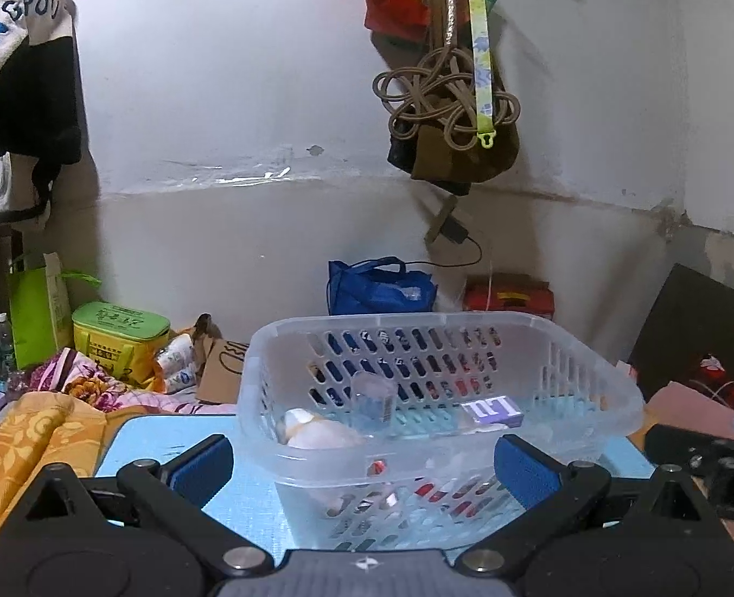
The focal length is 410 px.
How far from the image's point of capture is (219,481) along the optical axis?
11.8 centimetres

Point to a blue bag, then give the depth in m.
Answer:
[379, 287], 0.937 m

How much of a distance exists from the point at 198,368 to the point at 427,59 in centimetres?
93.8

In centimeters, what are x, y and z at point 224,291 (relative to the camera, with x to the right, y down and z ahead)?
(-38.1, -2.4, 104.2)

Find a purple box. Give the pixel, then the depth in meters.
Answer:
(491,411), 0.357 meters

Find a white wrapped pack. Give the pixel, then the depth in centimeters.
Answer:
[319,432], 25.3 centimeters

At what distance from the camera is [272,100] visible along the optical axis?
0.905m

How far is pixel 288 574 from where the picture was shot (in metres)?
0.051

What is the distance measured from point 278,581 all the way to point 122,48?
1.242 meters

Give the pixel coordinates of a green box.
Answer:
[120,329]

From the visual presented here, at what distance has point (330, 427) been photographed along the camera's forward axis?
25.9 centimetres

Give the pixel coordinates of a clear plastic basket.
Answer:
(569, 341)

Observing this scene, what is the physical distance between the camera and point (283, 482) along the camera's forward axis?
0.609ft

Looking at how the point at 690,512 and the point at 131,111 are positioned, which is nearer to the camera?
the point at 690,512

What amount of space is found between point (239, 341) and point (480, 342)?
0.847 meters

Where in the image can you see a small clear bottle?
[373, 400]

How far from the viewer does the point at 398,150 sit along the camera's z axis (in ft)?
2.584

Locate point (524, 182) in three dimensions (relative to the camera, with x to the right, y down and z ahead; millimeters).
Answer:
(425, -323, 1011)

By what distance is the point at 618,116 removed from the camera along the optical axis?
95.3 cm

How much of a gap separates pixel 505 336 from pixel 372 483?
0.819 ft

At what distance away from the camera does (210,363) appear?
1021mm

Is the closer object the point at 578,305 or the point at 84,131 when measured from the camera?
the point at 84,131

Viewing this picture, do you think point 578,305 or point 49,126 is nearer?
point 49,126
